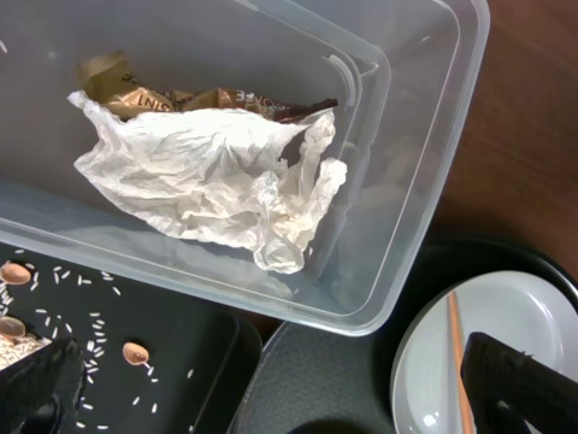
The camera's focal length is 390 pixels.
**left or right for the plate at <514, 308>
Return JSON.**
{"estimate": "right"}

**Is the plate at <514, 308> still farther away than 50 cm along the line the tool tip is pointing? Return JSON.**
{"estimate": false}

